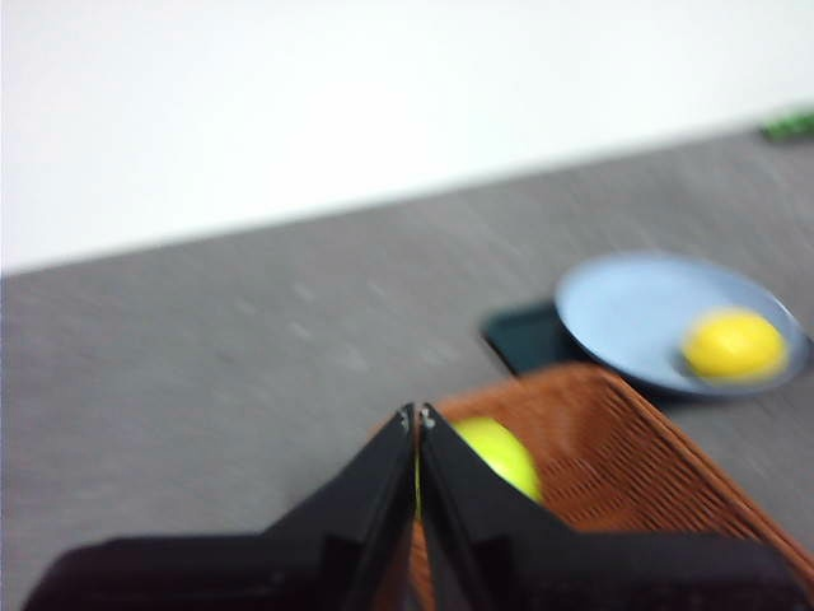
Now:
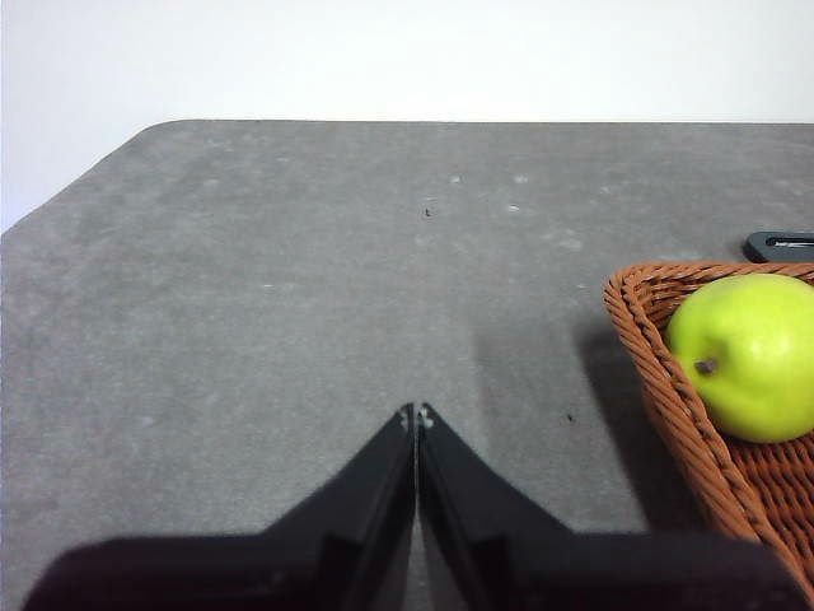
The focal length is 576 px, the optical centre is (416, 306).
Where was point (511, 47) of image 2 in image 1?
[272, 158]
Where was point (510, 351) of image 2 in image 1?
hidden
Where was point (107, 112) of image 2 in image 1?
out of view
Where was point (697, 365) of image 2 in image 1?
hidden
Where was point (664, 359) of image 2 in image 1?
hidden
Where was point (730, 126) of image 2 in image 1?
[473, 186]
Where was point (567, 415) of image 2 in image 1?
hidden
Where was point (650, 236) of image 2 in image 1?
[415, 333]
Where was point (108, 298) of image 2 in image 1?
out of view
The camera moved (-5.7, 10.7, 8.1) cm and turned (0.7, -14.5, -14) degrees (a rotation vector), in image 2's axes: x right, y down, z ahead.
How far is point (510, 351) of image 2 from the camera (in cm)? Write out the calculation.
Same point in image 1: hidden, so can't triangulate
Depth by eye ≈ 34.2 cm
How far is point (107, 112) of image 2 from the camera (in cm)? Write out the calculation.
Same point in image 1: out of view, so can't triangulate
Depth by eye ≈ 70.5 cm
